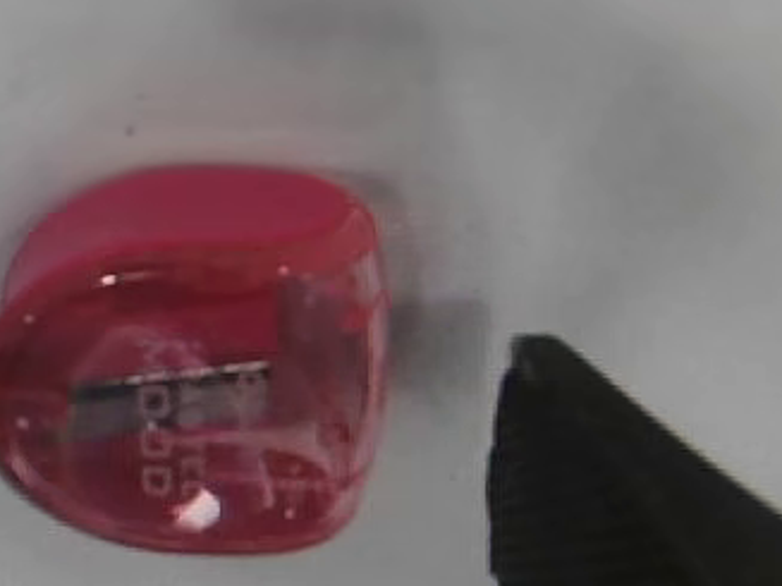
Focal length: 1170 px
The depth of the pink pencil sharpener is 11 centimetres.
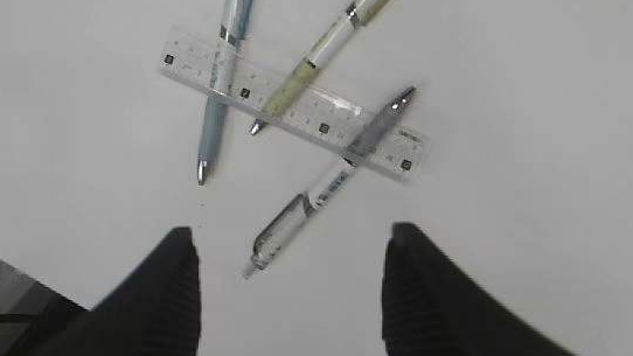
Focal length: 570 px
The depth of the ruler at pixel [293, 103] is 33 centimetres.
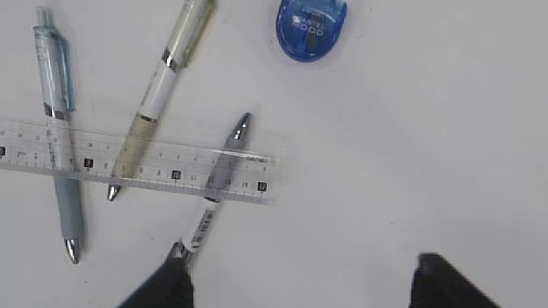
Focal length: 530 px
The depth of the blue pencil sharpener is 29 centimetres.
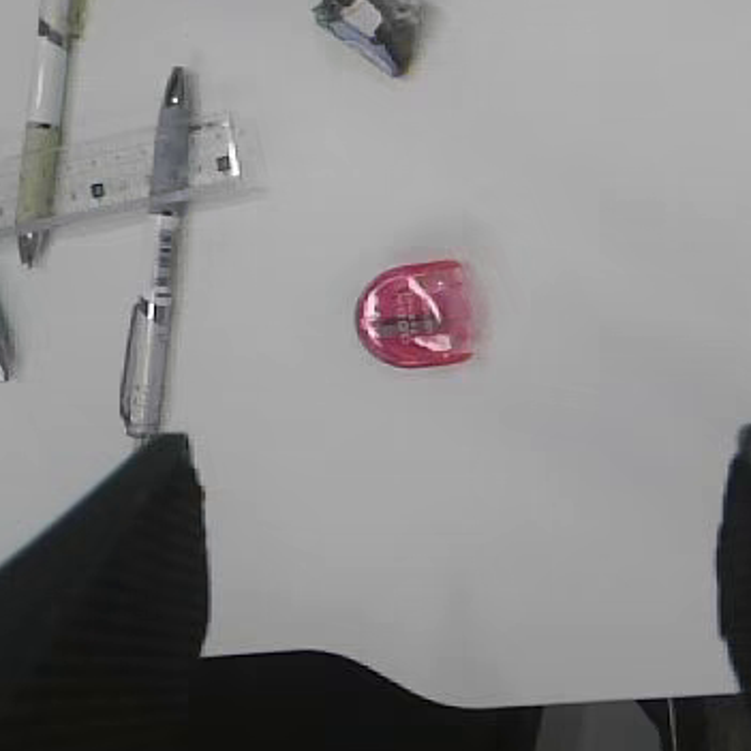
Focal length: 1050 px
The depth of the pink sharpener is 37 centimetres.
